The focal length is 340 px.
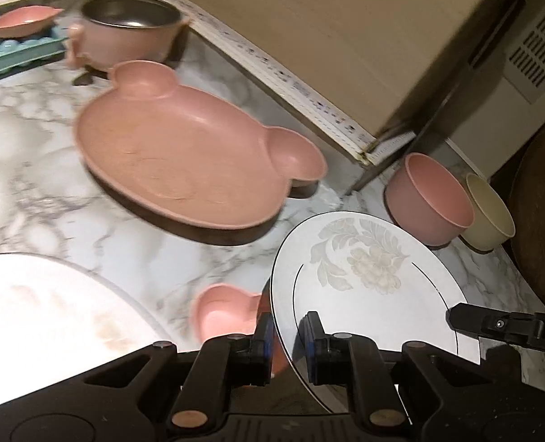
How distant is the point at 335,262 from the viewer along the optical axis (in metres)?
0.200

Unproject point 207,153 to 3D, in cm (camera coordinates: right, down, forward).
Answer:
(-6.1, -6.4, 31.1)

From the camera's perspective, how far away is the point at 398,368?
89mm

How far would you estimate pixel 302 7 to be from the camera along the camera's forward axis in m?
0.295

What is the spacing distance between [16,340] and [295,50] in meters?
0.349

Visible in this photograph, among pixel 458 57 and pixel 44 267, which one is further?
pixel 458 57

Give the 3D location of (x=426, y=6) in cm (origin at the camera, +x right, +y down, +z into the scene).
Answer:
(12.8, -18.8, 22.5)

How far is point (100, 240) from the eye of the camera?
0.216 meters

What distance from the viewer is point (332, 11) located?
280 mm

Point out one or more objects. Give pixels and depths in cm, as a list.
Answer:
- plate (365,273): 20.4 cm

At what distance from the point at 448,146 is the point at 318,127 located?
275 millimetres

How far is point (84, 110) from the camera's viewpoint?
243 millimetres

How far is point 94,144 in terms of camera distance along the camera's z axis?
24.3 cm

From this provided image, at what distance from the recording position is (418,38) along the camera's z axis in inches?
9.65

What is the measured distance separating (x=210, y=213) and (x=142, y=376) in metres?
0.199

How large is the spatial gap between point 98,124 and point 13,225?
0.113 meters

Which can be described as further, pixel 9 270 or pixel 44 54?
pixel 44 54

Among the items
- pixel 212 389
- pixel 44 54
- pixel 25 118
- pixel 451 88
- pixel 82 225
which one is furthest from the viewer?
pixel 451 88
